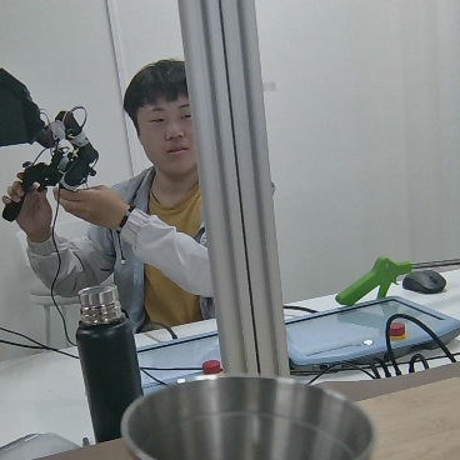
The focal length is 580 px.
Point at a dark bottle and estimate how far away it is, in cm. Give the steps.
Pixel: (106, 343)
Endpoints: (82, 367), (136, 357)
Span in pixels = √((136 - 82)² + (367 - 357)²) = 55 px
Physical span ≈ 6.6 cm
Depth = focal length × physical span / span in pixels = 580 × 6.6 / 55 = 69.6 cm
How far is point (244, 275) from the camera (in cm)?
54.3
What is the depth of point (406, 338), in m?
0.93
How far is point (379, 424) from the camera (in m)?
0.50
